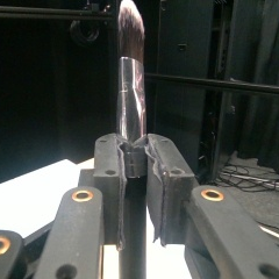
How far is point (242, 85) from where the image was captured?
100.4 centimetres

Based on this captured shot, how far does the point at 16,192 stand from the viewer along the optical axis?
0.428 meters

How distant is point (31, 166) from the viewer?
1229 millimetres

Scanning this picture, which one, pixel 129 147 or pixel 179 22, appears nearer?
pixel 129 147

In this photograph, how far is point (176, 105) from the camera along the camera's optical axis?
5.053ft

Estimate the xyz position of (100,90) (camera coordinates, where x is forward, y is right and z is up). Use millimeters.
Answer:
(1431, -225, 283)

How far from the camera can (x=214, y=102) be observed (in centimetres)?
147.5

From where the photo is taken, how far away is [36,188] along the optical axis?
44.2cm

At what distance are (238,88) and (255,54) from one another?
0.935 metres

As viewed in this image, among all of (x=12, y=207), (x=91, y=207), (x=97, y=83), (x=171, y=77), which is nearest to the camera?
(x=91, y=207)

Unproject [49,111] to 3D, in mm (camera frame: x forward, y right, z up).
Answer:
(1220, -451, 143)

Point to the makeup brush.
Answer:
(131, 87)

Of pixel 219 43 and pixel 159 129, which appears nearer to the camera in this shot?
pixel 219 43

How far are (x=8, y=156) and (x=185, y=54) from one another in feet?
3.604

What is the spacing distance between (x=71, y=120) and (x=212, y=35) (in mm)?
881

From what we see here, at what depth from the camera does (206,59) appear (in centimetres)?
143.7

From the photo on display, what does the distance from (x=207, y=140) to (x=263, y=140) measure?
59.1cm

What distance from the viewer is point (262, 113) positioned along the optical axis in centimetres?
192.9
